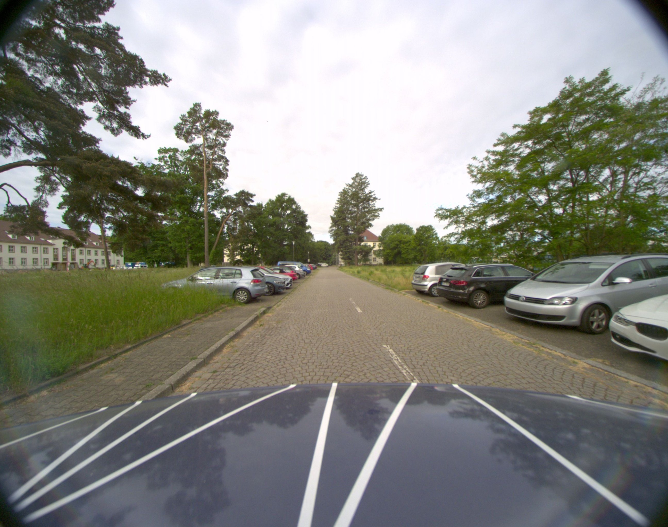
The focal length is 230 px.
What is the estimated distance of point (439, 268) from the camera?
1040 cm

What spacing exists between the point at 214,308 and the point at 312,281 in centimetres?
1523

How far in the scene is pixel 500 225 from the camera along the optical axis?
13420 millimetres

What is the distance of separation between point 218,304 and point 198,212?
185ft

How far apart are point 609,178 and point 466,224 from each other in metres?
8.07

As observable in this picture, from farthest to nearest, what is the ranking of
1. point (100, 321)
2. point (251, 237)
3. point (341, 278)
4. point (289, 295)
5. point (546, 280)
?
point (251, 237)
point (341, 278)
point (289, 295)
point (546, 280)
point (100, 321)

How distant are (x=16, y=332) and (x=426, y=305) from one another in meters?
10.2

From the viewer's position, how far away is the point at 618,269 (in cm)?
510

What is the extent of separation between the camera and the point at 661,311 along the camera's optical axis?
3.53m

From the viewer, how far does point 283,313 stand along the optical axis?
8119 mm

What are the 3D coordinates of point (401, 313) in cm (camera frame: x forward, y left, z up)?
(749, -211, -152)

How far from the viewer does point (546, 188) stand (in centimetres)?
1243

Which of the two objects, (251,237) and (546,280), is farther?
(251,237)

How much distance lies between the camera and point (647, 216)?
10.4m

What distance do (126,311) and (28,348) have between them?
1.35m

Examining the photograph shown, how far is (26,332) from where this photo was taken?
135 inches

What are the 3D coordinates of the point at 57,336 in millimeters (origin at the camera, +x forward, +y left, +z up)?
(3624, 4286, -1085)

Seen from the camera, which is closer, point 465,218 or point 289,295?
point 289,295

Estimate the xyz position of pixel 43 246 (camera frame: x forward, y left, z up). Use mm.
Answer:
(79779, 99135, 6548)

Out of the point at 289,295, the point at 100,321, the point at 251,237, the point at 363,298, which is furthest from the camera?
the point at 251,237

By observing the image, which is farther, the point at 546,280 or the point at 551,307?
the point at 546,280

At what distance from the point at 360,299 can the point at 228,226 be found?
53.4m

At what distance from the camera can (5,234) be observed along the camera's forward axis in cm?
916
